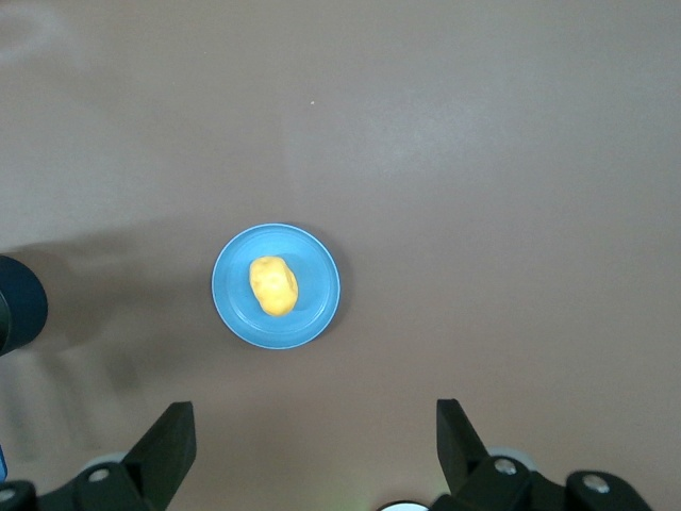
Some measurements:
**What's the camera's distance to the light-blue plate at (320, 309)? Use centimeters. No need to be exact.**
64

**Along the viewing direction, how far away is the yellow-orange potato at (275, 286)? Use centimeters. No need to be exact.**
59

**Need depth of the spot at pixel (383, 164) from the camera. Use centimeters. No need to be exact.**
62

